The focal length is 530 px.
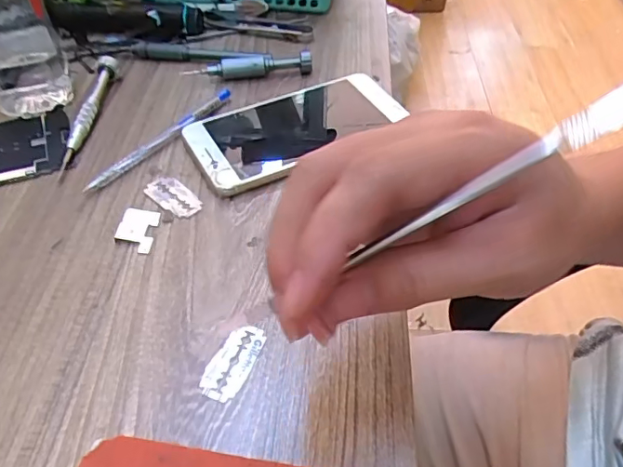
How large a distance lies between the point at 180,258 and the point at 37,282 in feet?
0.26

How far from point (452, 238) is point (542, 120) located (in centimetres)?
158.2

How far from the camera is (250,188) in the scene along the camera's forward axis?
1.134ft

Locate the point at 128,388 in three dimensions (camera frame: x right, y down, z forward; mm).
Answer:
(-88, 75, 258)

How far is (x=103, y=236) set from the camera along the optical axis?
32.4 cm

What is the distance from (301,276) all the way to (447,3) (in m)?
2.13

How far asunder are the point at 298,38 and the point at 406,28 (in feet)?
4.11

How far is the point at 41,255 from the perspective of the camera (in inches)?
12.35

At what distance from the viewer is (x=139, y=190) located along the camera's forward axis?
351 millimetres

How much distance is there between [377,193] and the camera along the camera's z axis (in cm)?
17.0

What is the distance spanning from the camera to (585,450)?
1.133ft

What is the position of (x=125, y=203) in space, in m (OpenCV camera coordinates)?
(-0.119, -0.019, 0.343)

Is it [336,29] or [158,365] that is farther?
[336,29]

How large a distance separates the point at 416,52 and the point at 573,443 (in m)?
1.41

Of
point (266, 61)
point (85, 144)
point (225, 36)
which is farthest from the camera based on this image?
point (225, 36)

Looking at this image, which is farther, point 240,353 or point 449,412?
point 449,412

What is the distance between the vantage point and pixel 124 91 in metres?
0.43

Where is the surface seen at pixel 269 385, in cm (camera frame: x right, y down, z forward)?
(-2.0, 7.3, 25.8)

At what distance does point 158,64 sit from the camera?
1.500 ft

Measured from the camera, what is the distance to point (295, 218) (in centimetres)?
18.1

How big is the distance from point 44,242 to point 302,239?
214 mm

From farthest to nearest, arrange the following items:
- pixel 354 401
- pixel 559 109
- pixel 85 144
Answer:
pixel 559 109 > pixel 85 144 > pixel 354 401

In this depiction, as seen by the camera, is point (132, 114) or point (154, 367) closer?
point (154, 367)
